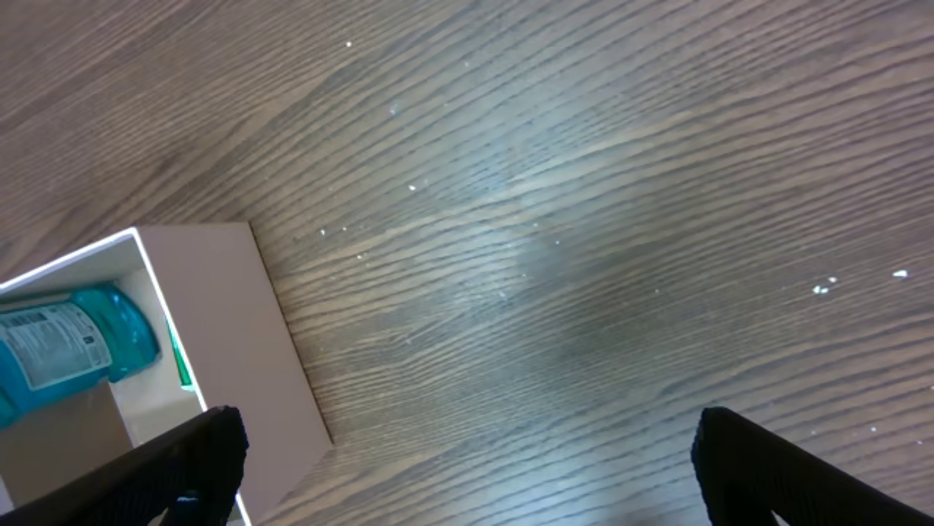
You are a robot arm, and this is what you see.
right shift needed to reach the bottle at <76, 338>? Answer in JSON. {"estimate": false}
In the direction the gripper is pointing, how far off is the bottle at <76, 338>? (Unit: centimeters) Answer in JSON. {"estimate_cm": 20.7}
